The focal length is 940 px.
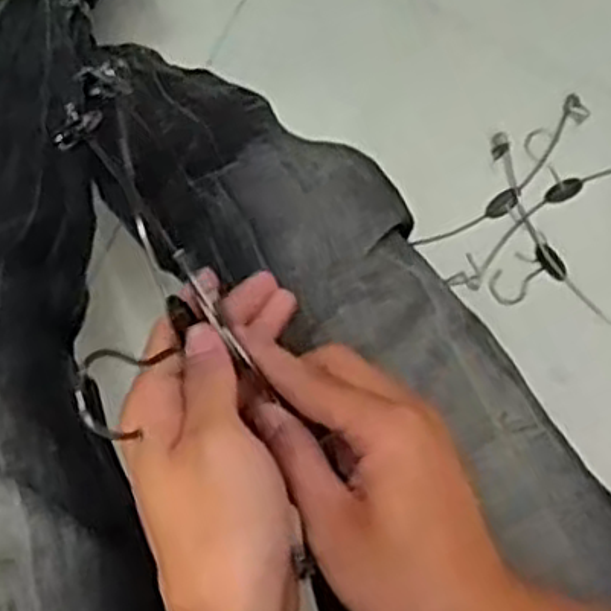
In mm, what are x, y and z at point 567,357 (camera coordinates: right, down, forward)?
(259, 50, 963)

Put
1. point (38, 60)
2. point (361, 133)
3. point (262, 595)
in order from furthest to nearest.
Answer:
point (361, 133), point (38, 60), point (262, 595)

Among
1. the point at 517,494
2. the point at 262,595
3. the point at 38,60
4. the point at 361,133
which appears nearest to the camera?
the point at 262,595

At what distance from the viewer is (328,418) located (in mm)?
398

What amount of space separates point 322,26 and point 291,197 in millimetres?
491

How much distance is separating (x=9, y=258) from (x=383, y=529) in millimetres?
328

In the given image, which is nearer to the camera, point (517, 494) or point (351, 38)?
point (517, 494)

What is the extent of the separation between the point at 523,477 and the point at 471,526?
109mm

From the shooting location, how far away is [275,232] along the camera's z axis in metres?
0.55

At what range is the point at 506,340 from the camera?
0.96m

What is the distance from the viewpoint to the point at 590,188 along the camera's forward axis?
985mm

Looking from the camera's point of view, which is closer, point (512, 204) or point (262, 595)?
point (262, 595)

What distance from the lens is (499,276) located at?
3.183 ft

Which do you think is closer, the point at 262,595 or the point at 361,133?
the point at 262,595

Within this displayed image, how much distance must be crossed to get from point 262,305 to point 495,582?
0.15 meters

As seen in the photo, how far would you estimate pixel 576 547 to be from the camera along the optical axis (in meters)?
0.47

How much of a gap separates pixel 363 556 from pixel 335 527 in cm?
1.5

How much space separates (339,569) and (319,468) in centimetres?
4.0

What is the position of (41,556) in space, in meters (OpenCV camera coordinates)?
(-0.134, 0.127, 0.485)

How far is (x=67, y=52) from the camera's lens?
75.0cm

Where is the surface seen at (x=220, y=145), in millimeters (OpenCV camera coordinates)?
(-58, -109, 636)

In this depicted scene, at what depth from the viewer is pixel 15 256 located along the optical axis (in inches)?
23.54

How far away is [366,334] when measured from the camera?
0.52 m
